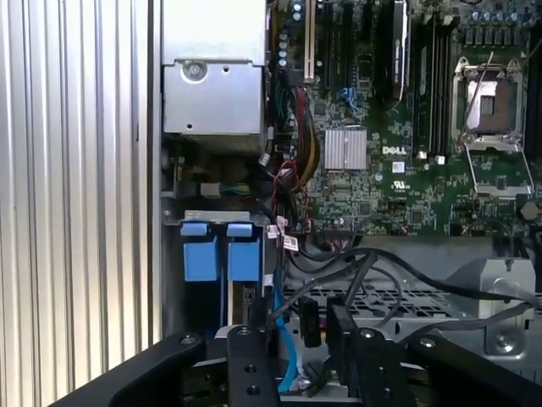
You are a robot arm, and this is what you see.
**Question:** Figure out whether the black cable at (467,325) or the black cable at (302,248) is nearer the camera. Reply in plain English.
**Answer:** The black cable at (467,325) sits closer.

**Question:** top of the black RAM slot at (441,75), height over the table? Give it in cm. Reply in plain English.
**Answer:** Its top is 3.4 centimeters up.

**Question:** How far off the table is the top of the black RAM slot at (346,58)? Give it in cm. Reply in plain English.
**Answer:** It reaches 2.1 centimeters.

